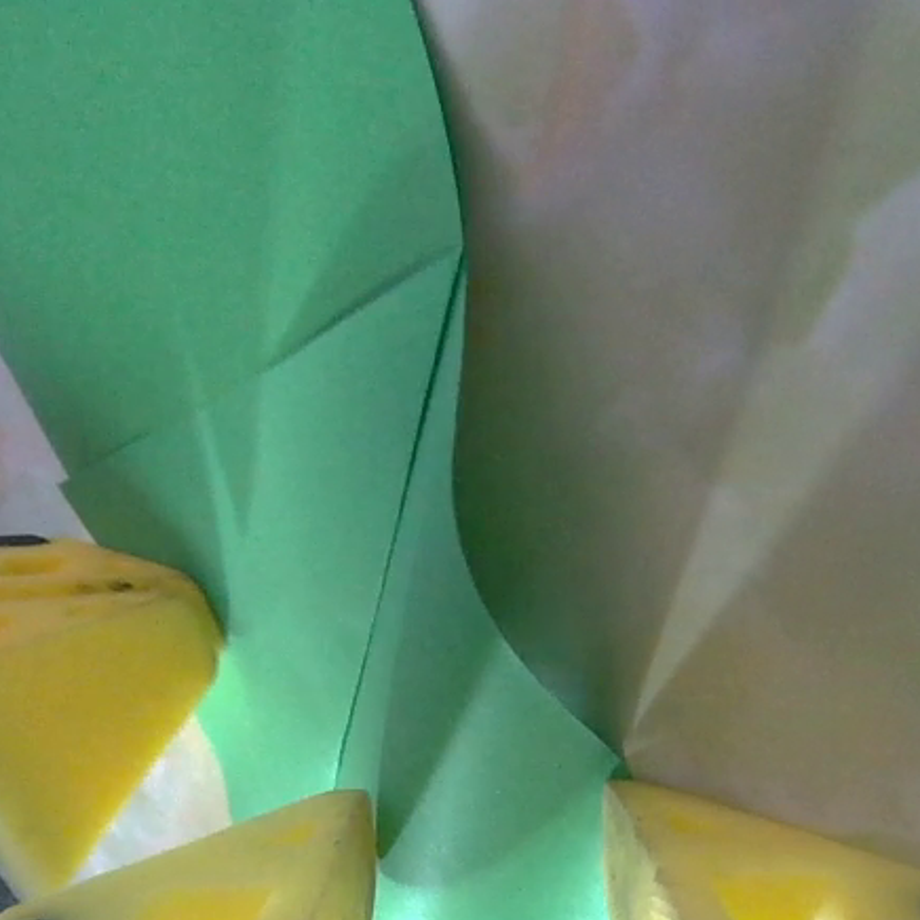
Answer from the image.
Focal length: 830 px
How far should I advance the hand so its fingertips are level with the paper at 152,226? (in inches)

1.4 in

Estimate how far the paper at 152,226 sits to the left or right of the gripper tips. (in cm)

Left by 4.1 cm

